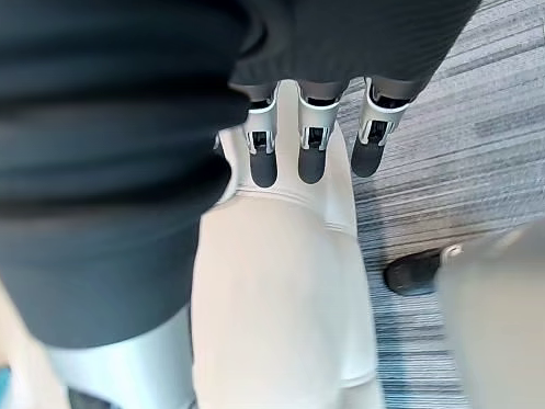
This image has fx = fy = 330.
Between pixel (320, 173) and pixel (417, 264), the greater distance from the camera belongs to pixel (417, 264).
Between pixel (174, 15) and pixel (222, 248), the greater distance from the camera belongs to pixel (222, 248).
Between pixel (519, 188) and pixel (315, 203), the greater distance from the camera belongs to pixel (519, 188).
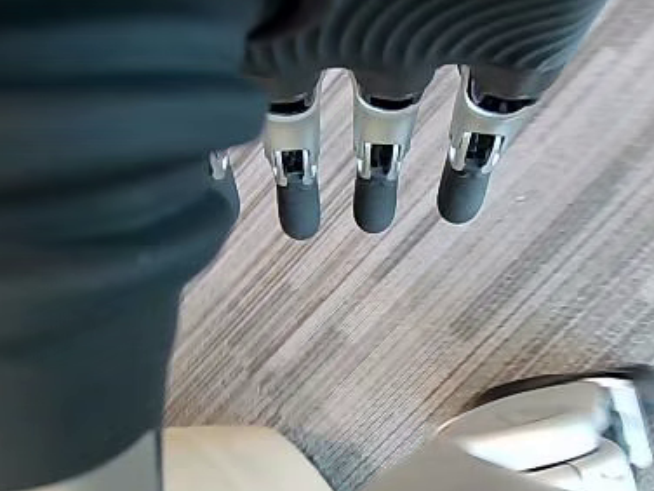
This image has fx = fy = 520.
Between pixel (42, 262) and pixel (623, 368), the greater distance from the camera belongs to pixel (623, 368).
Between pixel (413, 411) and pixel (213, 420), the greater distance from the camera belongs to pixel (213, 420).
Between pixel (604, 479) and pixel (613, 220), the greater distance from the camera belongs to pixel (613, 220).
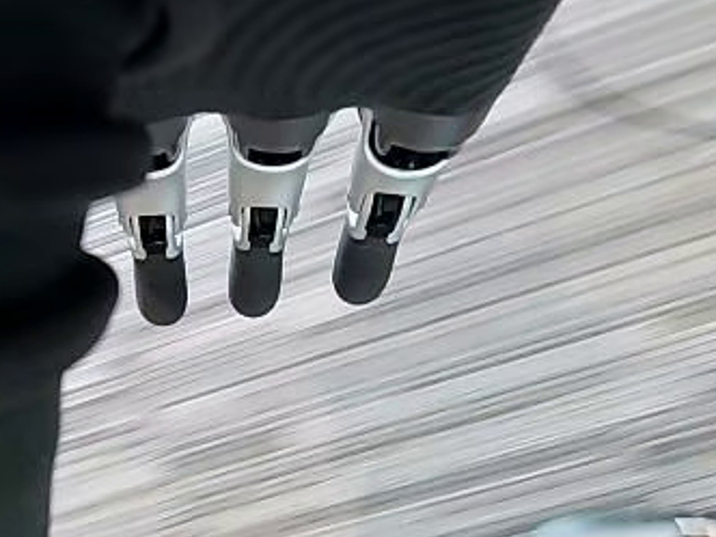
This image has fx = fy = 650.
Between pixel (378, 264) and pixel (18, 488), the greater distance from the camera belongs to pixel (378, 264).
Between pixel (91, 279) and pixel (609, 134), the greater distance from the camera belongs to pixel (609, 134).
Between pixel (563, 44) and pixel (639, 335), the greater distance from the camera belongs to pixel (563, 44).
